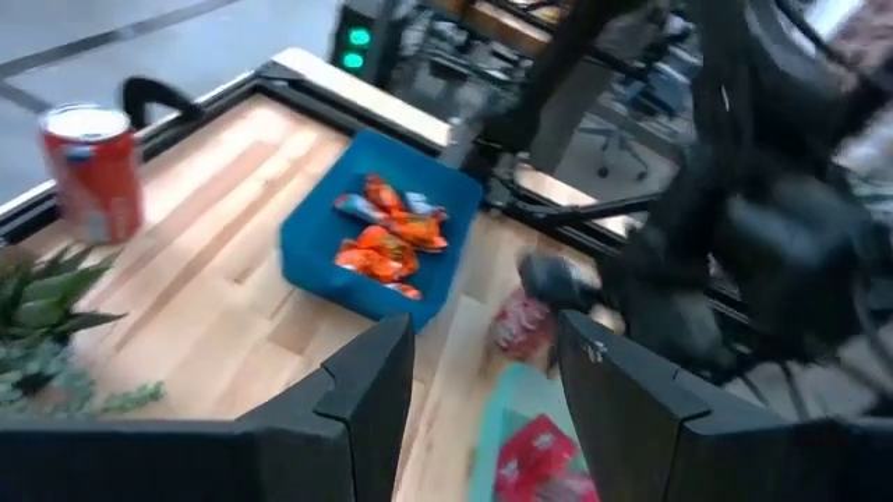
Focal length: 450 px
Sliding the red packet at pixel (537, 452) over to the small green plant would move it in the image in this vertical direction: up.
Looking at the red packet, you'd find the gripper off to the left in this shot.
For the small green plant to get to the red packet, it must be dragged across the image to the right.
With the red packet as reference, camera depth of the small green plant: closer.
